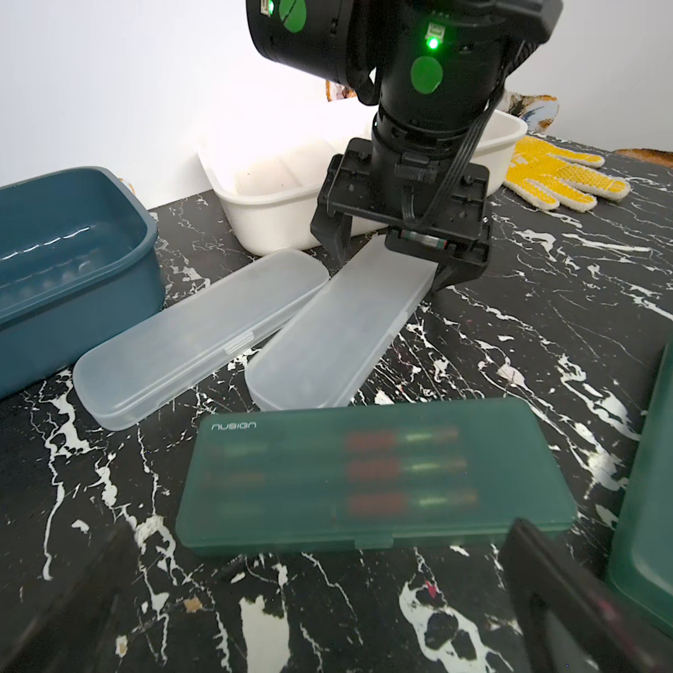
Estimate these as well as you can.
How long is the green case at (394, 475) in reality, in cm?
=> 19.7 centimetres
